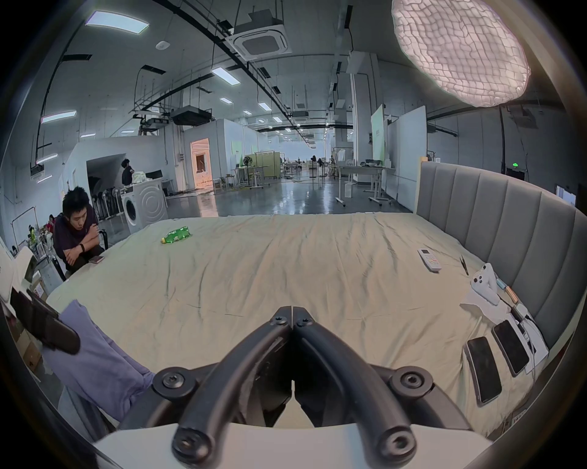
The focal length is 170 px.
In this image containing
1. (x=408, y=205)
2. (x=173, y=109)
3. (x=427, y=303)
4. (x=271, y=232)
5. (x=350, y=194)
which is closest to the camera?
(x=427, y=303)

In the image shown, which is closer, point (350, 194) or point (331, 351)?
point (331, 351)

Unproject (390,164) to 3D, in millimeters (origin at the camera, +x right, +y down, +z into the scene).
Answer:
(1999, -1461, 3041)

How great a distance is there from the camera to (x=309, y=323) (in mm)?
85

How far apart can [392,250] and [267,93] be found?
694.2 centimetres

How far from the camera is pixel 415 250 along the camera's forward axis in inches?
22.15

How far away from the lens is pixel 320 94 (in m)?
5.799

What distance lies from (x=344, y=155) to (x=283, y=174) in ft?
8.241

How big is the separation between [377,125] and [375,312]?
14.409ft

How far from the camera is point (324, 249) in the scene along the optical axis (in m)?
0.629

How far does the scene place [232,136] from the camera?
624.4 cm

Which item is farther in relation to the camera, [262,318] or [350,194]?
[350,194]

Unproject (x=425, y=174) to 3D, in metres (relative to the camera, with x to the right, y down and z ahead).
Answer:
(0.783, -0.360, 0.796)

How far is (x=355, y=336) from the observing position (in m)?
0.294

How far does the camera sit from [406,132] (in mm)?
2360

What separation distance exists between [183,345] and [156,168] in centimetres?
819.7

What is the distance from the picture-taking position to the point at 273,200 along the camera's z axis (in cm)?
389.2

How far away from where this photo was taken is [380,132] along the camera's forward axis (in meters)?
3.138

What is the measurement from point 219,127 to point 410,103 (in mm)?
7844

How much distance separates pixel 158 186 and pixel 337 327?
308.7cm

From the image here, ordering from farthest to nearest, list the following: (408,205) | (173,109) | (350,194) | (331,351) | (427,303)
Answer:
(173,109)
(350,194)
(408,205)
(427,303)
(331,351)

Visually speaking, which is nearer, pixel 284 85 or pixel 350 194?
pixel 350 194

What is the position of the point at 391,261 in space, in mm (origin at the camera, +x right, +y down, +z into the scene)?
(328, 91, 520)
